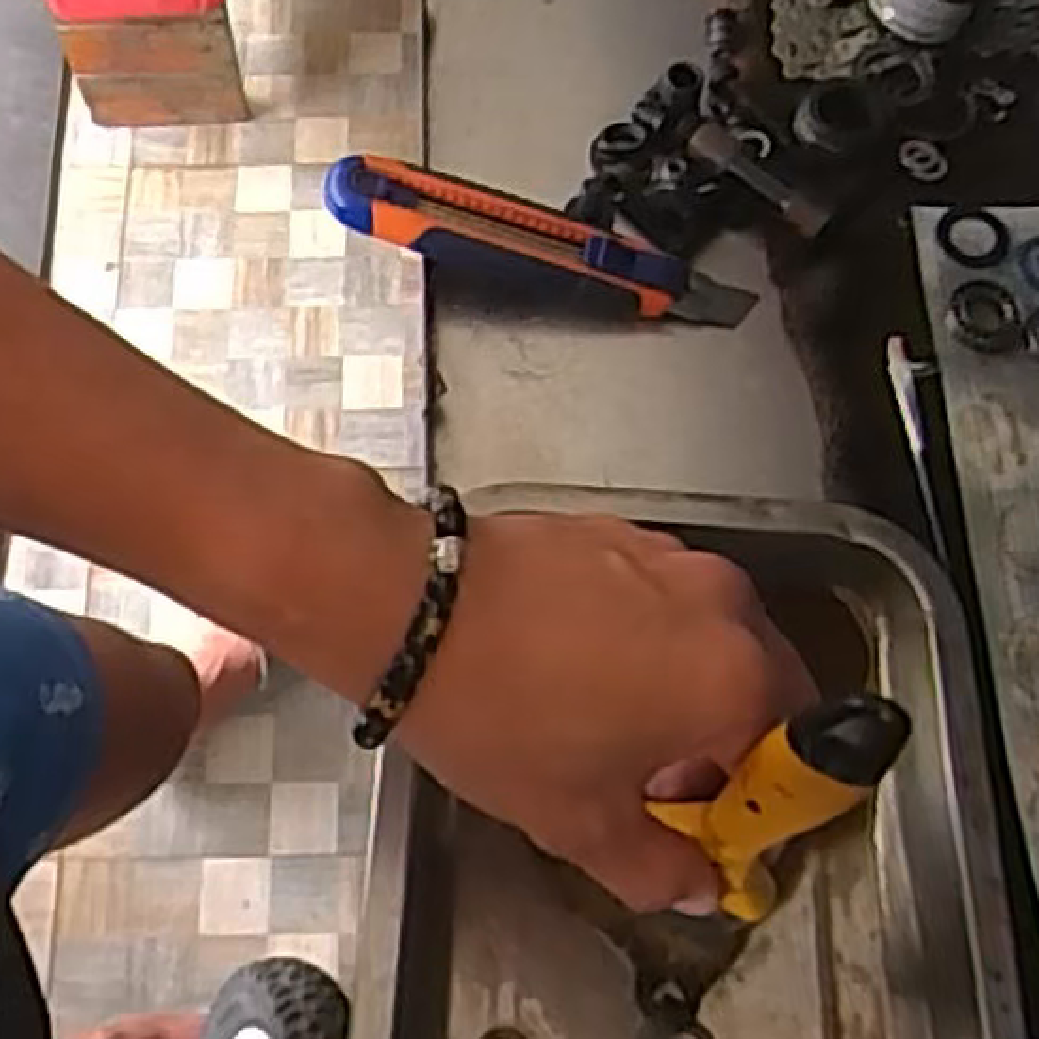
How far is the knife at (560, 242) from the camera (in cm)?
52.0
